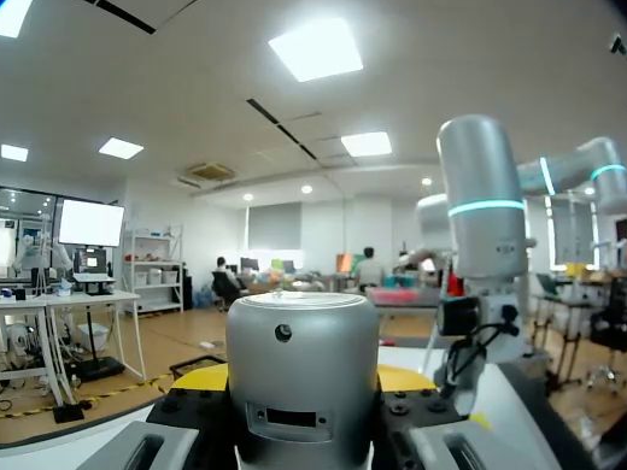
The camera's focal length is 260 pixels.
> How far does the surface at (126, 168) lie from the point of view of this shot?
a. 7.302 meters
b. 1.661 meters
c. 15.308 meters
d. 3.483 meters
d.
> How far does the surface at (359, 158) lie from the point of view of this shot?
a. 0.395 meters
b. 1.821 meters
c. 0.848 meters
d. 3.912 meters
d.
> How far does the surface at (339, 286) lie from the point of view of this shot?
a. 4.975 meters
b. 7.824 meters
a.
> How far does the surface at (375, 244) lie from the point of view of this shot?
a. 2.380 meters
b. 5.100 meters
b.
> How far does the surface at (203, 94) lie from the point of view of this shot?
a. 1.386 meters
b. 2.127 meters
b.
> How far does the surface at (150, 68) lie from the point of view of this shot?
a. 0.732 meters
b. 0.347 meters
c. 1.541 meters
c.
